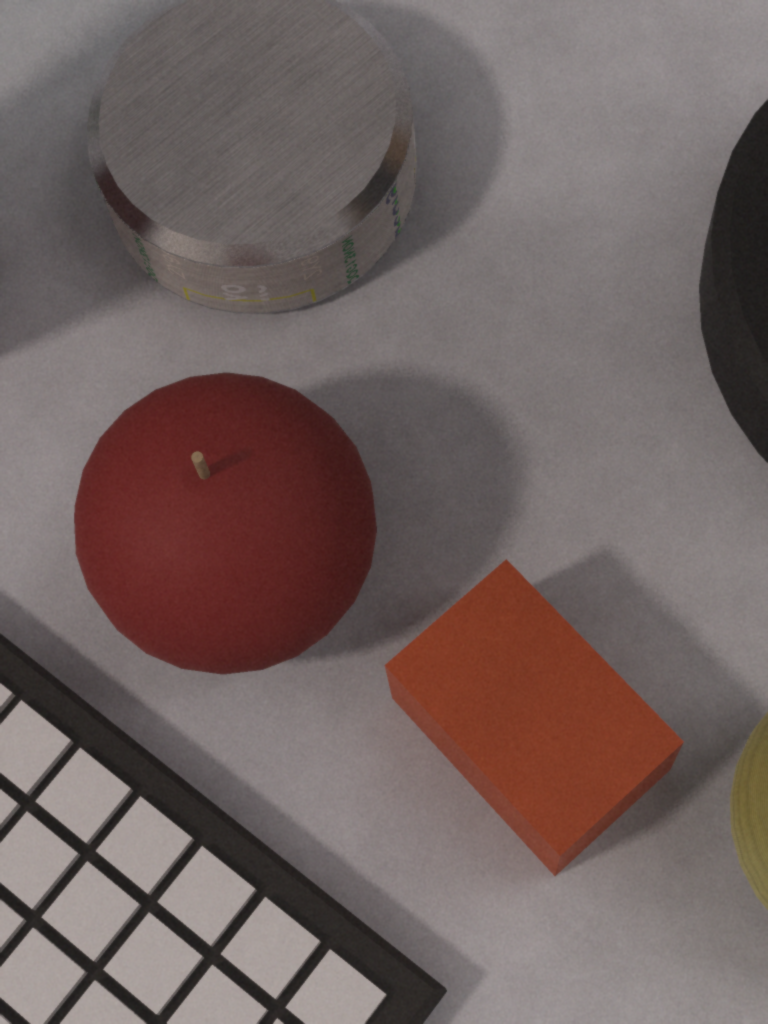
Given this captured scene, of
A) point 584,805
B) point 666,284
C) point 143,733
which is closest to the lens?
point 584,805

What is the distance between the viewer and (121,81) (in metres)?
0.450

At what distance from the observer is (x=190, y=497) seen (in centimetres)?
37.7

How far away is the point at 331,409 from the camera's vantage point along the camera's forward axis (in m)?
0.453

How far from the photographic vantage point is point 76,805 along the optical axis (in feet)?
1.327

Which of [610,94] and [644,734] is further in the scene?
[610,94]

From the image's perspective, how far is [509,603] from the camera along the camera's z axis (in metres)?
0.399

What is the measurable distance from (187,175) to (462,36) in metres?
0.101

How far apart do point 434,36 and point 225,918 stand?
0.828 feet

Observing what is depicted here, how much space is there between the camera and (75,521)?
39.8 centimetres

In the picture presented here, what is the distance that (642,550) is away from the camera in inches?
17.13

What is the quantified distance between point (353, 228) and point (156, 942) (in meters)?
0.180

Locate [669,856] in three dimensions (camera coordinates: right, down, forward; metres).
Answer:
(0.068, 0.082, 0.409)

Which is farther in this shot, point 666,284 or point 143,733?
point 666,284

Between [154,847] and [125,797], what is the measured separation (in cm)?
1.4

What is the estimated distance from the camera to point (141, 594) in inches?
15.03

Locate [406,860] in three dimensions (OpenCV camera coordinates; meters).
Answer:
(0.005, 0.083, 0.412)
